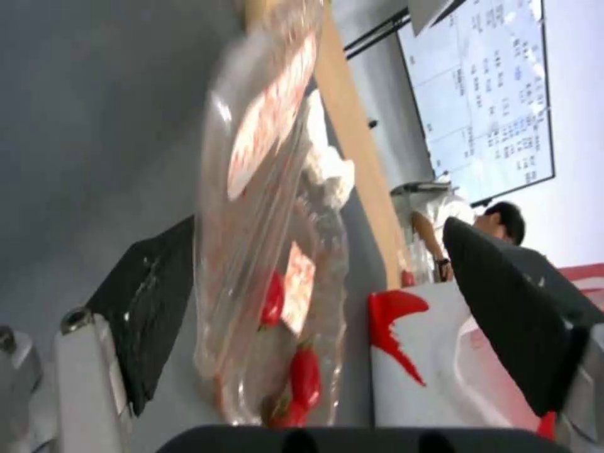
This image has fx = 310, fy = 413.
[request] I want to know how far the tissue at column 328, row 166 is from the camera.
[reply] 0.34 m.
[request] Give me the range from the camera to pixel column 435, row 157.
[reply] 2.96 m.
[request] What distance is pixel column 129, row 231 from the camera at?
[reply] 0.14 m.
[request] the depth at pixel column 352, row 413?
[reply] 0.32 m.
